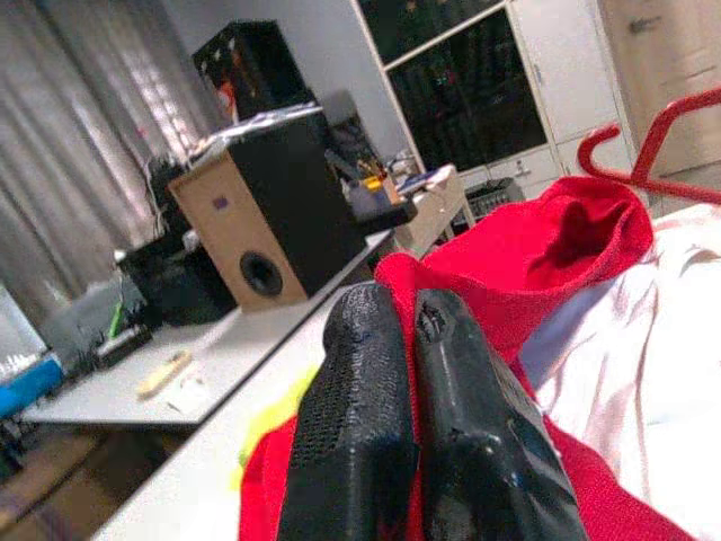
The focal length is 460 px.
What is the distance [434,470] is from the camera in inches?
2.36

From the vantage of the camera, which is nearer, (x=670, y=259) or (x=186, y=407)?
(x=670, y=259)

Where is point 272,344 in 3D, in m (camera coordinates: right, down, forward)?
(-0.186, 0.138, 0.893)

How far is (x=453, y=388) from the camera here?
0.064 meters

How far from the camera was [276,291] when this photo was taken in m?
1.039

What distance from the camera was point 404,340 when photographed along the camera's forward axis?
0.076 metres

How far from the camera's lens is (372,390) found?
6.3 cm

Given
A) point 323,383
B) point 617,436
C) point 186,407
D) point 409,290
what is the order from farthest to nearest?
1. point 186,407
2. point 617,436
3. point 409,290
4. point 323,383

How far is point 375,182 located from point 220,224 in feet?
1.576

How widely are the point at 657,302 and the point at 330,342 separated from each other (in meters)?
0.187

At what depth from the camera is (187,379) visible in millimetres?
943

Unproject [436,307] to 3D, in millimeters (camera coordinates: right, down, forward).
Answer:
(12, 6, 83)

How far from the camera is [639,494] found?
144mm

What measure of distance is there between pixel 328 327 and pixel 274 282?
0.969 meters

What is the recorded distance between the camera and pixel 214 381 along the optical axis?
2.857 feet

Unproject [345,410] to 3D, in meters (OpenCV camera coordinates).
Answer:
(-0.003, 0.018, 0.061)

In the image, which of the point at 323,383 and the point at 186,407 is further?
the point at 186,407

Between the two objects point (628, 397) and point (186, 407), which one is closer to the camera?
point (628, 397)

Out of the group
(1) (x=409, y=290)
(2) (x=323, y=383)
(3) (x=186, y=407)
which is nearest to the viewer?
(2) (x=323, y=383)

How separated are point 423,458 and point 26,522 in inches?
57.38

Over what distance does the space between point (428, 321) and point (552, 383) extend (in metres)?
0.146

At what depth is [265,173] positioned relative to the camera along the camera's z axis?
0.955 m

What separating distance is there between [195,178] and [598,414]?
3.126 ft
